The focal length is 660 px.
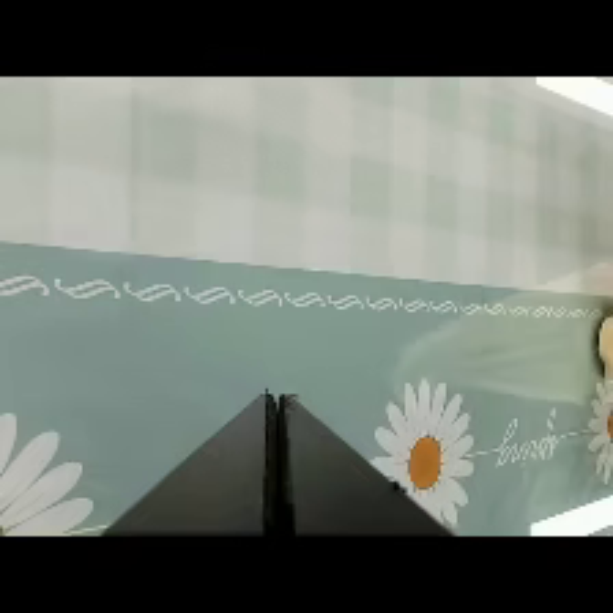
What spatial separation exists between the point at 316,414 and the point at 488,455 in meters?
0.196

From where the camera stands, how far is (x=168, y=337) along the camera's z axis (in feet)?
1.115

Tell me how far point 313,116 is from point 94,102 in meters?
0.143

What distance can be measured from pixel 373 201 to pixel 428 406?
15.4 cm

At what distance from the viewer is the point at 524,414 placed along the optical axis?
1.846ft

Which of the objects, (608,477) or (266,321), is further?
(608,477)

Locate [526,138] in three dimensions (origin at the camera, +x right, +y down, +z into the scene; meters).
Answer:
(0.207, -0.154, 0.564)

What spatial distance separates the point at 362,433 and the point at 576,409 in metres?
0.293

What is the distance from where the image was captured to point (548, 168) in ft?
1.927

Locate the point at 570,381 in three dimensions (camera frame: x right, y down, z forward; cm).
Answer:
(26.7, 6.1, 61.5)

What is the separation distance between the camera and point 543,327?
0.584 metres

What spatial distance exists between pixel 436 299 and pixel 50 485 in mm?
301

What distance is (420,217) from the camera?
0.473 m

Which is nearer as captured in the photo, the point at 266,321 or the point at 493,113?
the point at 266,321

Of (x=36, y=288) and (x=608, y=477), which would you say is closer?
(x=36, y=288)

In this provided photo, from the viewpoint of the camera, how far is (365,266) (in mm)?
436

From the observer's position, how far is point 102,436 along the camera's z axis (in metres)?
0.316

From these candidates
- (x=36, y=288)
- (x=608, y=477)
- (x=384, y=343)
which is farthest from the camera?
(x=608, y=477)

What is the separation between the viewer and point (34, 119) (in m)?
0.296

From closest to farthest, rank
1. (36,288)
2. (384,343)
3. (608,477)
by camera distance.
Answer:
(36,288) < (384,343) < (608,477)

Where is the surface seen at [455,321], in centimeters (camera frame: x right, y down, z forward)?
(12.9, 0.3, 50.1)

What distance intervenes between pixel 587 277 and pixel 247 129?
16.32 inches

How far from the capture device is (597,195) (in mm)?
651
